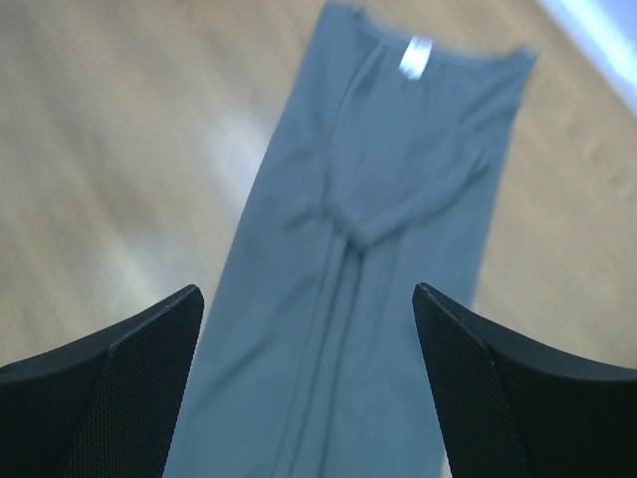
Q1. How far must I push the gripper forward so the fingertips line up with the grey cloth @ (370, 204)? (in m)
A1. 0.171 m

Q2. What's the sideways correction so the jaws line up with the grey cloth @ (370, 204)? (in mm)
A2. right 52 mm

